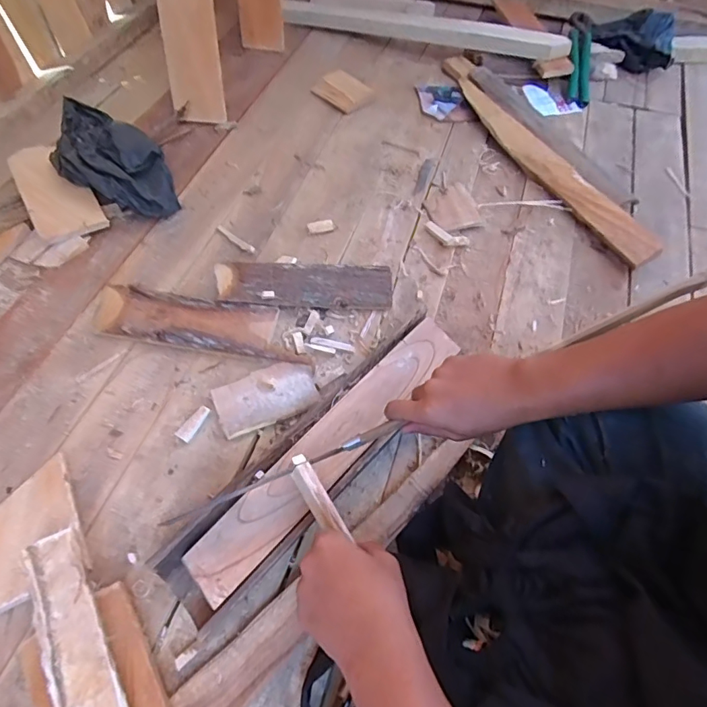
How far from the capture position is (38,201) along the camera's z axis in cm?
74.0

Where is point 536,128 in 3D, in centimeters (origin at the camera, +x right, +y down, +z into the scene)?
(33.7, -41.4, 88.0)

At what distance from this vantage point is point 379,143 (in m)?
0.911

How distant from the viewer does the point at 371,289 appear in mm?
682

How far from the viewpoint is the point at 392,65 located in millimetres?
1082

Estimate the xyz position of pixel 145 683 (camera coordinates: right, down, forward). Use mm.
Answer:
(-185, 294, 425)

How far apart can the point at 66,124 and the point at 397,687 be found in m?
0.908

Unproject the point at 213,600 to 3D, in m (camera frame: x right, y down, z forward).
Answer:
(-0.132, 0.235, 0.453)

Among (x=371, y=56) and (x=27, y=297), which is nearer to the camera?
(x=27, y=297)

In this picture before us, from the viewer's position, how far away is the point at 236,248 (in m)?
0.759

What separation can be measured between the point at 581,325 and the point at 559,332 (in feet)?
0.130

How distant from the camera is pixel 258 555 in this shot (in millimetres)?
473

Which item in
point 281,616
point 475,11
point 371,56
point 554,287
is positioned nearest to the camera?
point 281,616

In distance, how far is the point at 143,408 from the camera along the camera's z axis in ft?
1.981

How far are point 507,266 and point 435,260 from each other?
0.113 meters

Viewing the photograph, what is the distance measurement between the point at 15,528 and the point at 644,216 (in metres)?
0.976

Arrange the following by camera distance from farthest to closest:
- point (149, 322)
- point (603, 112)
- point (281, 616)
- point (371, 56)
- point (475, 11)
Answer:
point (475, 11)
point (371, 56)
point (603, 112)
point (149, 322)
point (281, 616)

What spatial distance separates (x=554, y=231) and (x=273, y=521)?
2.050 ft

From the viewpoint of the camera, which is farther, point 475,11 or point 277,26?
point 475,11

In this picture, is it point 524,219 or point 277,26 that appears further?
point 277,26

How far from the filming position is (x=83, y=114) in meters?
0.817

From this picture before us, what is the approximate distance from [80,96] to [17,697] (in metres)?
1.059

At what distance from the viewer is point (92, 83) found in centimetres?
102.1
